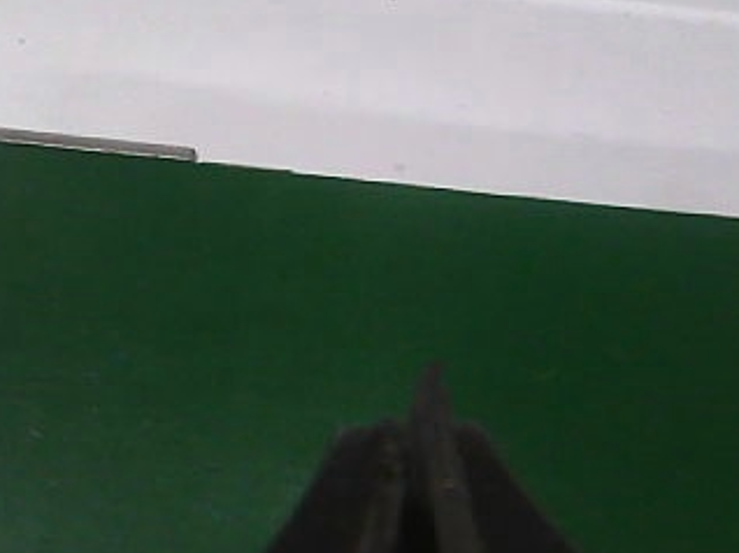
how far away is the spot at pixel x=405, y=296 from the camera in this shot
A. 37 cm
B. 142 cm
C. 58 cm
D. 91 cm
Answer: A
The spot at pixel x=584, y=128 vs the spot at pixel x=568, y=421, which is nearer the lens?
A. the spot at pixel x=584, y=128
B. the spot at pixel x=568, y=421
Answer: B
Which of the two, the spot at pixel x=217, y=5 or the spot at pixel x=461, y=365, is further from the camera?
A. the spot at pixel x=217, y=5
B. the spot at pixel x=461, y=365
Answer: A
